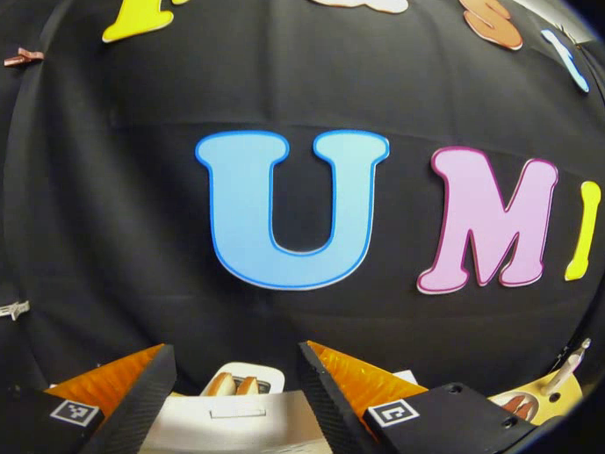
Judging by eye, the surface at column 384, row 78 is 0.41m from the camera.
The vector from the surface at column 47, row 129 to the surface at column 384, row 78 has a length of 0.68m.
The real-world distance between the surface at column 181, row 181 and the surface at column 246, row 47 is approximately 0.29m.
Looking through the camera, the surface at column 47, row 129 is about 0.37m away.
Along the camera's viewing axis, the surface at column 246, row 47 is 0.39m out.
